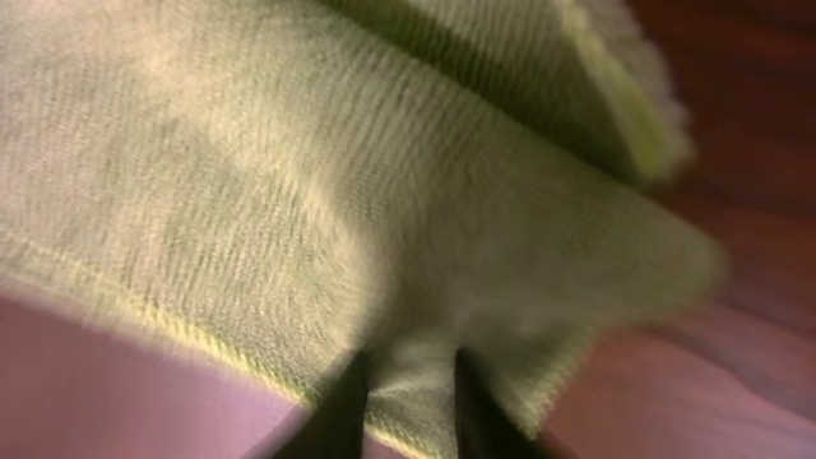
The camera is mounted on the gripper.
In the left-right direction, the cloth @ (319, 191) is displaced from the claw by 19 millimeters to the left.
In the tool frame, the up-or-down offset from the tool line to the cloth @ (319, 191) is 39 millimeters up.
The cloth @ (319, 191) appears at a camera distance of 95 millimeters.
